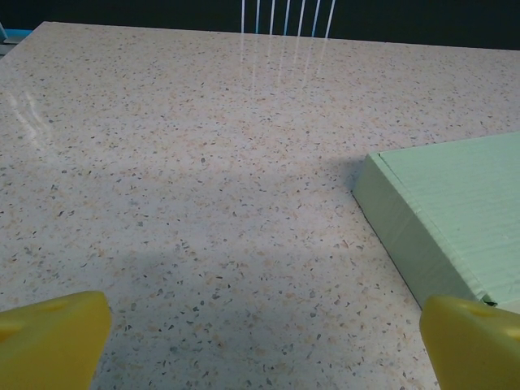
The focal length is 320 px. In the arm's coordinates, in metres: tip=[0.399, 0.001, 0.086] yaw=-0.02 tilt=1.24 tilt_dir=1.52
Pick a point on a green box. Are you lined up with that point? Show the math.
Green box: at (455, 211)
Spot straight below the gripper: (251, 378)
Offset right in the picture ≈ 0.106 m
Offset up in the picture ≈ 0.072 m
Picture right, in the arm's axes = (cos(yaw), sin(yaw)) = (cos(-0.02), sin(-0.02)) = (1.000, -0.020)
Picture up, in the arm's axes = (-sin(yaw), cos(yaw)) = (0.020, 1.000)
Move = offset right × picture right + offset up × picture up = 0.106 × (1.000, -0.020) + 0.072 × (0.020, 1.000) = (0.107, 0.070) m
Target = tip + move = (0.399, 0.001) + (0.107, 0.070) = (0.506, 0.071) m
Length of the move = √(0.107² + 0.070²) = 0.128 m
Lined up (within 0.02 m)? 0.128 ≥ 0.02, so no
